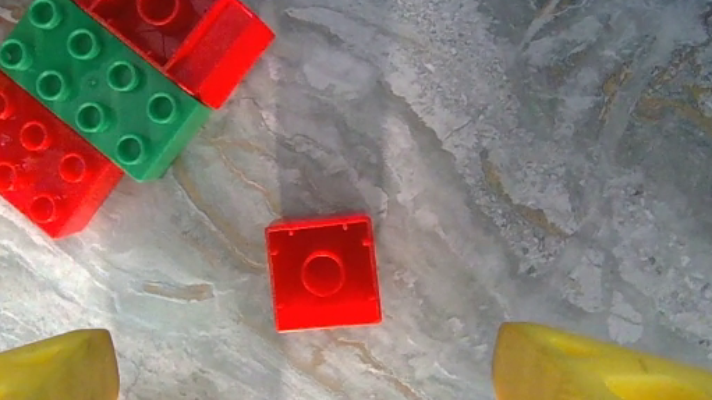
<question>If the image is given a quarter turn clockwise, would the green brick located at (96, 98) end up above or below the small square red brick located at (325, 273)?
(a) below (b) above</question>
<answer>b</answer>
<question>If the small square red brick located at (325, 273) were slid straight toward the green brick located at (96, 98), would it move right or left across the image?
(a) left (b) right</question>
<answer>a</answer>
